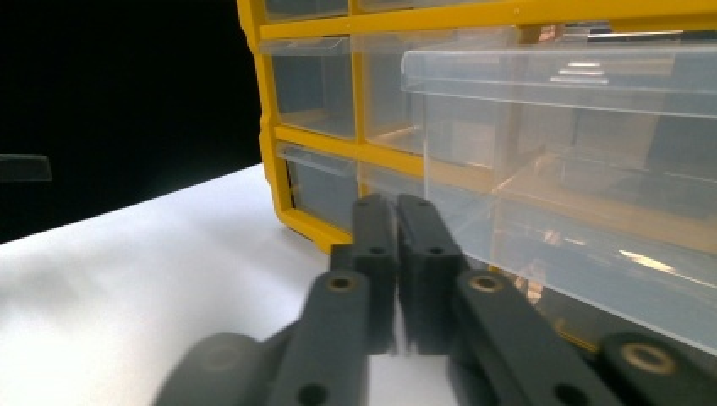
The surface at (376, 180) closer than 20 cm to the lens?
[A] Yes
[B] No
B
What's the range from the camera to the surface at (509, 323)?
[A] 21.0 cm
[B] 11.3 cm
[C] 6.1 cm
C
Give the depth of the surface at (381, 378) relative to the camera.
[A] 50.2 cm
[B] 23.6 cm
B
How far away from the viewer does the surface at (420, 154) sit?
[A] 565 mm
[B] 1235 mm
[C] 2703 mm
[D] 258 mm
D
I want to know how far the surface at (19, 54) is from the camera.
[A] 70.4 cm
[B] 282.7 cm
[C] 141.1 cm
A
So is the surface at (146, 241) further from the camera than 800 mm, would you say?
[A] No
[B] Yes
A
